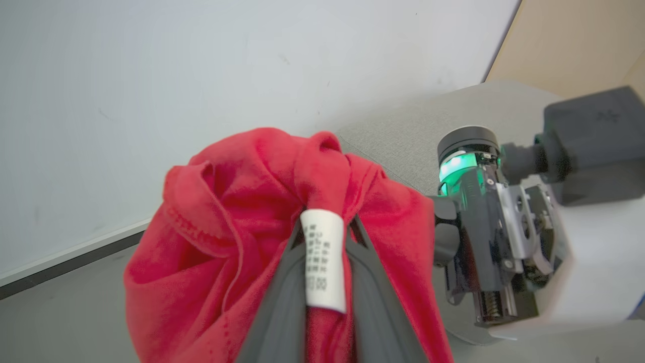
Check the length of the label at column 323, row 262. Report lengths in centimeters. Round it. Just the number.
3
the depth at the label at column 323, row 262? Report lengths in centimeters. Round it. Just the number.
7
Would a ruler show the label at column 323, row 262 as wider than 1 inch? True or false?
False.
